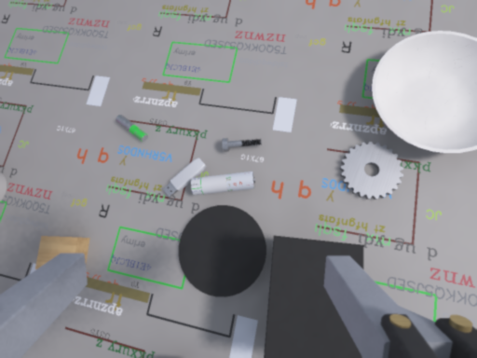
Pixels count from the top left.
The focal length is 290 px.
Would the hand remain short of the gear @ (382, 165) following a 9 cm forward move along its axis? yes
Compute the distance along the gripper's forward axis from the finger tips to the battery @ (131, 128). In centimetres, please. 23.9 cm
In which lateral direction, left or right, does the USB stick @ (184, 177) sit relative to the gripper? left
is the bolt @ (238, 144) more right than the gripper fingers yes
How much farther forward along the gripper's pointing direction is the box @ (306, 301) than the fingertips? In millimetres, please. 76 mm
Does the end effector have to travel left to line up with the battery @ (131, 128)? yes
